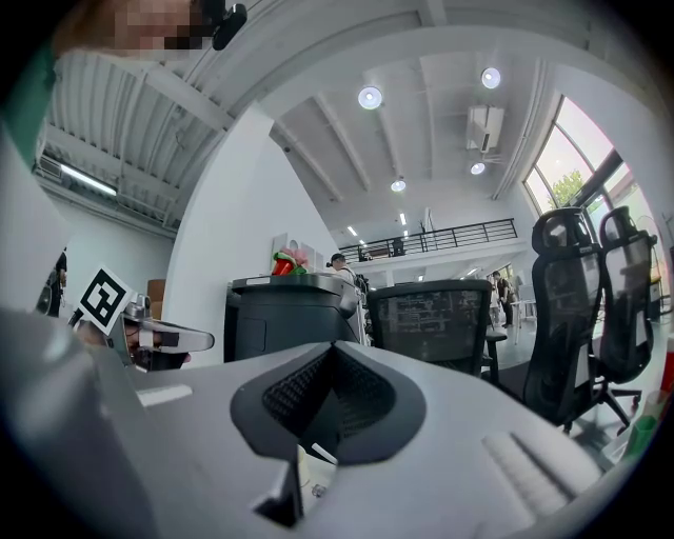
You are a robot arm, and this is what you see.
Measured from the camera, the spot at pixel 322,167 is 530.8 centimeters away.
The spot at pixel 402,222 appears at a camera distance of 568.0 centimeters.
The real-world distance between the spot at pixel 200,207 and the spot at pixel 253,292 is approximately 47.1 centimeters.
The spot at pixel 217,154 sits 66.2 centimeters from the camera.
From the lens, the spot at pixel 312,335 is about 53.1 centimeters away.
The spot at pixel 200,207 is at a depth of 58.6 centimeters.
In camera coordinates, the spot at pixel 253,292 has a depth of 68.3 centimeters.
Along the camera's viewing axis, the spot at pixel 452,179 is 485.1 centimeters out.
